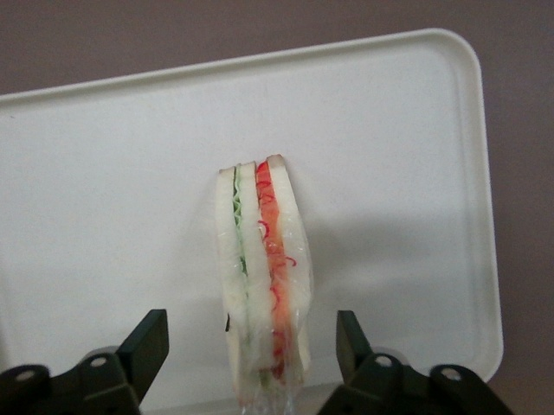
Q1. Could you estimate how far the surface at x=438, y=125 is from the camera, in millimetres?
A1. approximately 243 millimetres

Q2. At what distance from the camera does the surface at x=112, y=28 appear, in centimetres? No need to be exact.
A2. approximately 23 centimetres

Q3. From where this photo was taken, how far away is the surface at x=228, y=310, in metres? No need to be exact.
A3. approximately 0.16 metres

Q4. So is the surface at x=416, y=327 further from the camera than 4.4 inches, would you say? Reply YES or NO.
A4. YES

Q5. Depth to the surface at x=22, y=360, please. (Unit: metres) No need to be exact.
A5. approximately 0.25 metres

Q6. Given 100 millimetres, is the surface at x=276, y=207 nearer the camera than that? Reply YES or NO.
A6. NO

